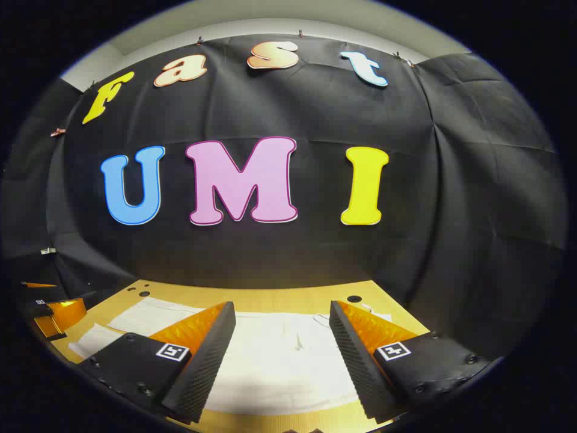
Depth to the spot at (324,130), please. In centimeters, please.
Answer: 59.6cm
Depth to the spot at (178,245), please. In centimeters, please.
Answer: 64.8cm
Depth to the spot at (162,334), please. In centimeters, please.
Answer: 7.5cm
Depth to the spot at (211,135), please. In centimeters, please.
Answer: 55.5cm
Depth to the spot at (296,304), please. In centimeters, please.
Answer: 64.0cm
Depth to the spot at (273,248), please. In centimeters, please.
Answer: 67.5cm
Estimate depth: the spot at (316,341). In centimeters, please.
Answer: 40.7cm
